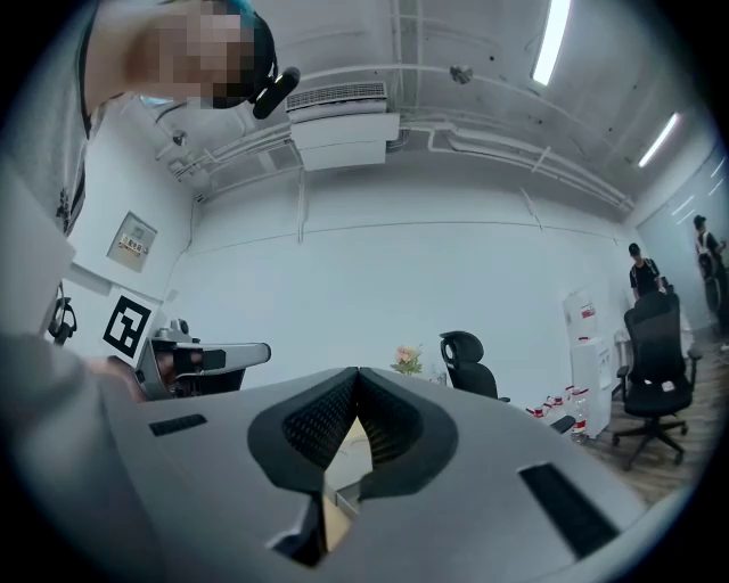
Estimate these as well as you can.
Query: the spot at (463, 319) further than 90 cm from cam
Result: yes
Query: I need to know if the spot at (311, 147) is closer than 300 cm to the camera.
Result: yes
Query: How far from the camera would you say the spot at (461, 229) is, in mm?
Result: roughly 1444 mm
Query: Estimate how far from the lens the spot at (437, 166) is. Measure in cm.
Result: roughly 180.2 cm
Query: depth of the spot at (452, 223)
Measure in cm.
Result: roughly 147.0 cm
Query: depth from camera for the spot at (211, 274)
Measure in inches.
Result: roughly 58.6 in
